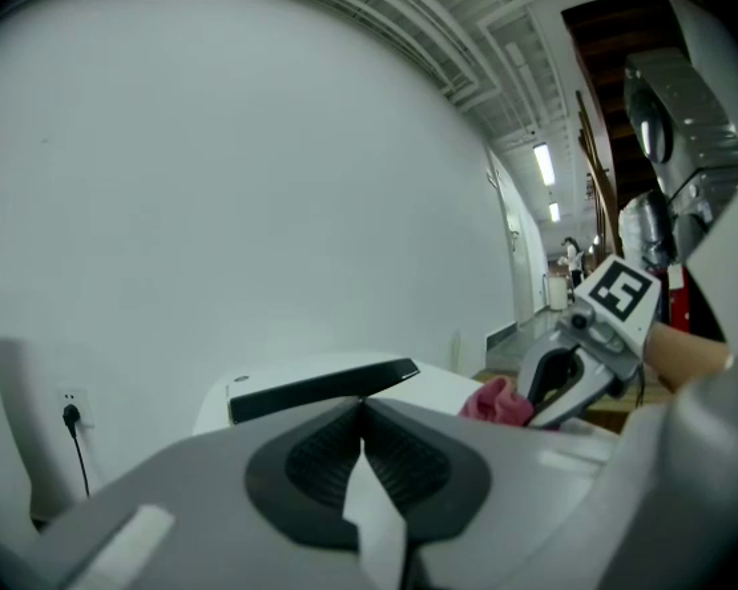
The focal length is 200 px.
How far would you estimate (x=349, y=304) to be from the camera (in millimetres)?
545

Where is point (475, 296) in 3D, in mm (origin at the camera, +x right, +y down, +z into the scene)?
(607, 10, 1081)

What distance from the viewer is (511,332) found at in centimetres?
156.8

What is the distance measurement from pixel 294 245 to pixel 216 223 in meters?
0.185

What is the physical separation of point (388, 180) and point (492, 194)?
5.015ft

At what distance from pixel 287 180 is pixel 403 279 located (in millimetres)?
476

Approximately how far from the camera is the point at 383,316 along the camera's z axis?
622 mm

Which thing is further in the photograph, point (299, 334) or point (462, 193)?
point (462, 193)

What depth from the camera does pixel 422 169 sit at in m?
0.873

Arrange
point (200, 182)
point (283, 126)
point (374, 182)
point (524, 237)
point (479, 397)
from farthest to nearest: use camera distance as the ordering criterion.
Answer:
point (524, 237), point (374, 182), point (283, 126), point (200, 182), point (479, 397)

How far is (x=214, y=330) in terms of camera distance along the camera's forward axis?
1.105 ft

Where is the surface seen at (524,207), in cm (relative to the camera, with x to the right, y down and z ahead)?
(277.9, -154.8, 294.4)

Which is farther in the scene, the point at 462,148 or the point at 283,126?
the point at 462,148

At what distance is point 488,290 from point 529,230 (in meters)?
2.904

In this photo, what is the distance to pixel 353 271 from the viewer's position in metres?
0.563

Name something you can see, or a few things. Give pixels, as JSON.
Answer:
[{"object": "cloth", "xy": [497, 401]}]

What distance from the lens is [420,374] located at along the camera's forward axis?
34.4 cm

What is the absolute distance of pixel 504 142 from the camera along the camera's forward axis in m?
2.168
